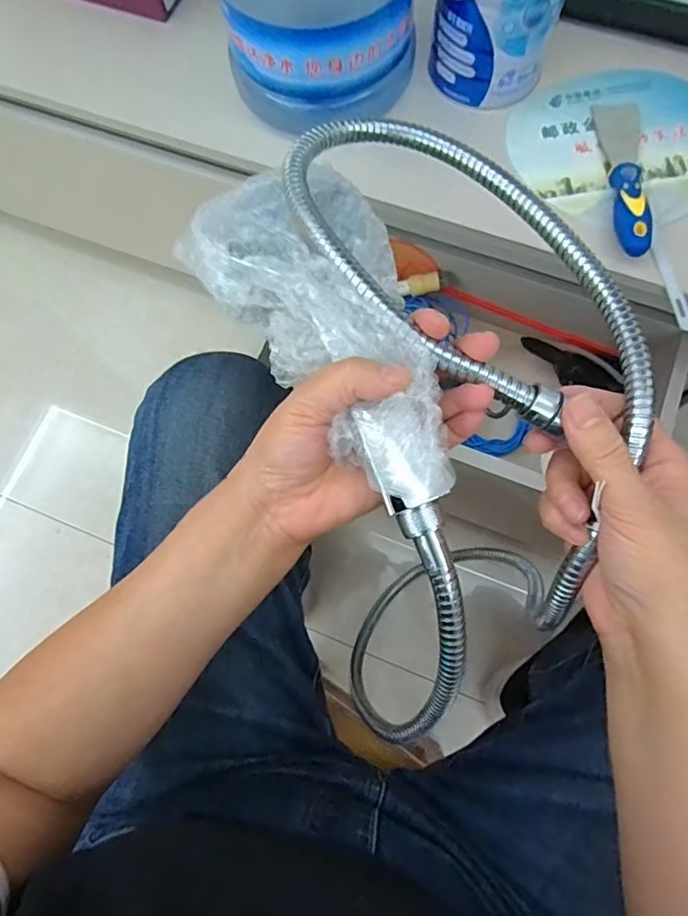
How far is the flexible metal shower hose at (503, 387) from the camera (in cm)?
29.7
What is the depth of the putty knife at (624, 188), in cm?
55.2
